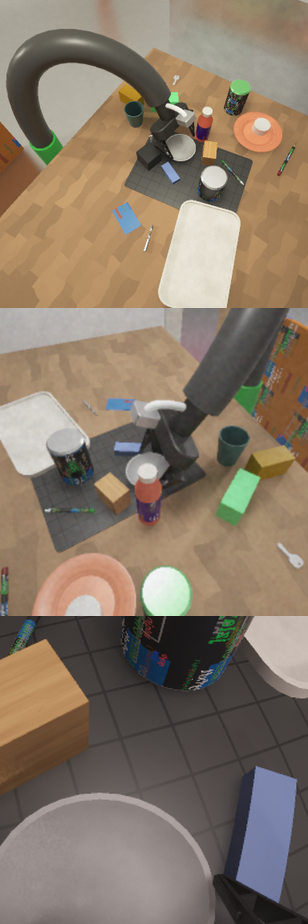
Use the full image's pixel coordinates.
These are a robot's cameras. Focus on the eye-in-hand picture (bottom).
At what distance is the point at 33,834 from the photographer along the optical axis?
0.146 m

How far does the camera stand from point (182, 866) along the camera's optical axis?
0.519 feet

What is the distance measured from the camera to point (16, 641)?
7.54 inches

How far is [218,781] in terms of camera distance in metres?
0.194

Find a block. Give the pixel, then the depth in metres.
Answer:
(14, 718), 0.128 metres

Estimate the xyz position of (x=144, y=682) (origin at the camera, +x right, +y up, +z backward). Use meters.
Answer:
(-0.005, 0.054, -0.207)

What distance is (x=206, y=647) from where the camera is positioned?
0.167 metres

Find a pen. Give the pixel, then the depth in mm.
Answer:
[34, 616], 201 mm

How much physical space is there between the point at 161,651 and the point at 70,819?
0.100 metres

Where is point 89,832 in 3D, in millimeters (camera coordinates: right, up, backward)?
(-31, -31, -162)

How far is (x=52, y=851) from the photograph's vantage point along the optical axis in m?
0.156

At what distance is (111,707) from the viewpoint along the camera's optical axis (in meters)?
0.197

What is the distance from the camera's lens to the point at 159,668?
0.619ft

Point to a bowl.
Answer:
[99, 904]
